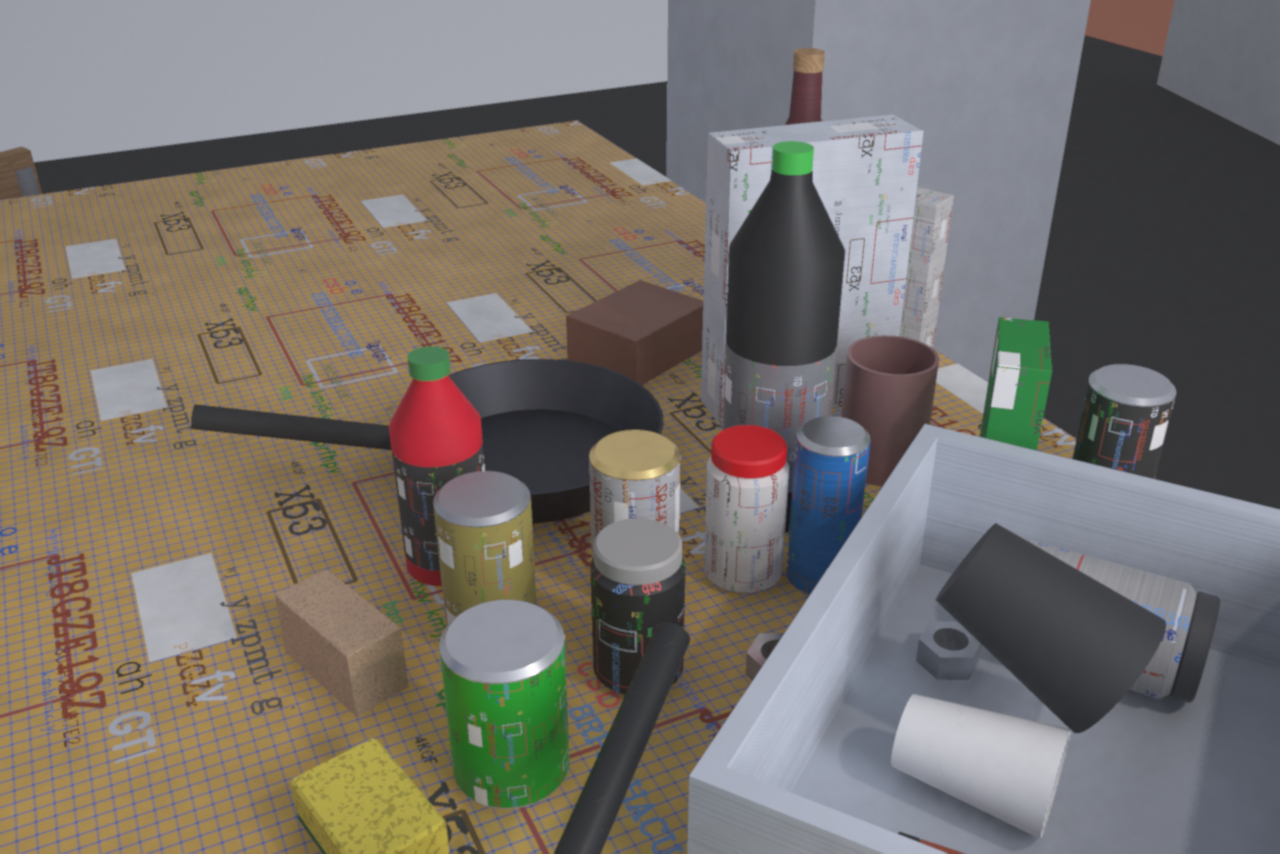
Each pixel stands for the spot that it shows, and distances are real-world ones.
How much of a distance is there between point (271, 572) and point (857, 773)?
479 millimetres

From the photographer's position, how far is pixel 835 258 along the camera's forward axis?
889mm

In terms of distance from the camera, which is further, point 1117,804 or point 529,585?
point 529,585

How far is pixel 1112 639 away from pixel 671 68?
196.1 cm

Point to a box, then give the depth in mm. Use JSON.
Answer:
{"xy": [637, 331], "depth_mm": 1201}

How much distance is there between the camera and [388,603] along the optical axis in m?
0.92

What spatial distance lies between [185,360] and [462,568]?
1.960 ft

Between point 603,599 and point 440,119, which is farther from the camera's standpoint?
point 440,119

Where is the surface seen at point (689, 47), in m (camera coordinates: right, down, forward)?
(0.097, -0.742, 2.355)

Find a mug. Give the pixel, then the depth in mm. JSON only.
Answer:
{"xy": [889, 396], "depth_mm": 1009}

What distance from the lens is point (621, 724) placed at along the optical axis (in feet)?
2.13

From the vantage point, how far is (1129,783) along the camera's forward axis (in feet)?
2.47

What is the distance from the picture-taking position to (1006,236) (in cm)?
237.2

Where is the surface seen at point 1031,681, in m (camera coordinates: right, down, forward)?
(0.231, 0.150, 0.711)

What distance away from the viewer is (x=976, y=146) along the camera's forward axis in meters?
2.23

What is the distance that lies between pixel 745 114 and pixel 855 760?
165.1 cm

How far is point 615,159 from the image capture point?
1.85 m

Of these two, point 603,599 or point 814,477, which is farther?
point 814,477

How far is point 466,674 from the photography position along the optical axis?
0.69m
